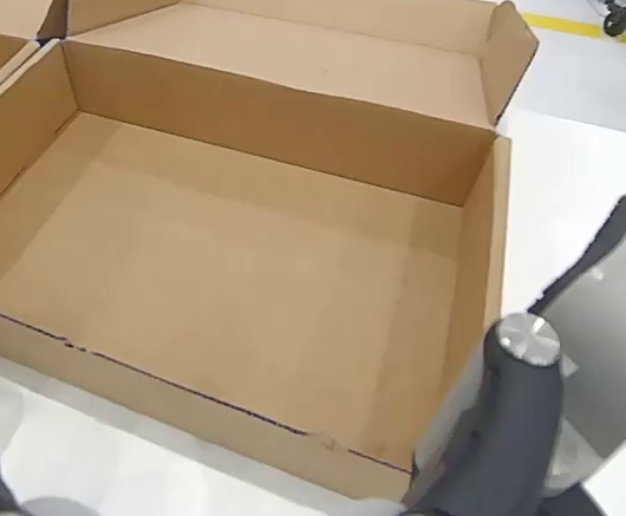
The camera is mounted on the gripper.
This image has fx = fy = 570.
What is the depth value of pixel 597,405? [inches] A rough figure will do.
4 in.

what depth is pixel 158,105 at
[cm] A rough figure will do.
41 cm.

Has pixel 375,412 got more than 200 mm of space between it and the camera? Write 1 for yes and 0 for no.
1

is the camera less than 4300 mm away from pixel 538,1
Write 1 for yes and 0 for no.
1

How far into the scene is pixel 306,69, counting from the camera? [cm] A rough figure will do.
40 cm.

